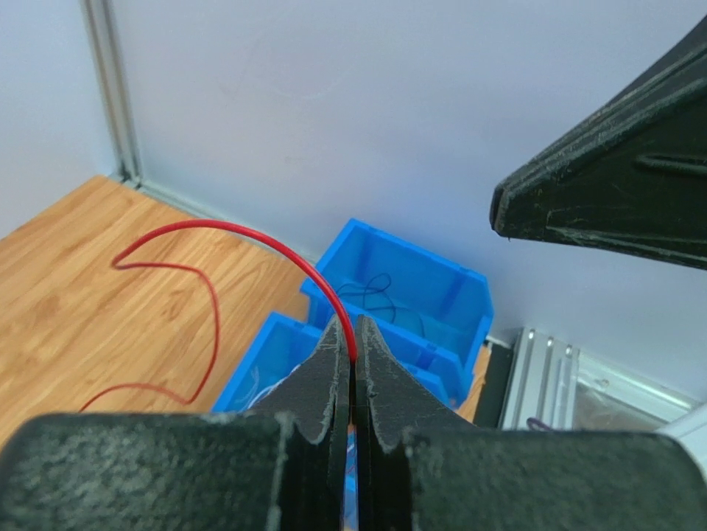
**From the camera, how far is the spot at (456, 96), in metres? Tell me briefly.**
The depth of the spot at (456, 96) is 0.554 metres.

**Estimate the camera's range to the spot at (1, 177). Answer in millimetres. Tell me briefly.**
The spot at (1, 177) is at a depth of 643 millimetres.

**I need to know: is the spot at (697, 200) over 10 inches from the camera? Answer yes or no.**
no

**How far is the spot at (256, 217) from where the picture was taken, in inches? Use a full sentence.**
From where the picture was taken, the spot at (256, 217) is about 32.5 inches away.

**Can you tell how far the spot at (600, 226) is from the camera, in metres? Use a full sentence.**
The distance between the lens and the spot at (600, 226) is 0.120 metres.

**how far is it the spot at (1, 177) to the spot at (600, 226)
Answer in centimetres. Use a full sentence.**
The vector from the spot at (1, 177) to the spot at (600, 226) has a length of 75.9 centimetres.

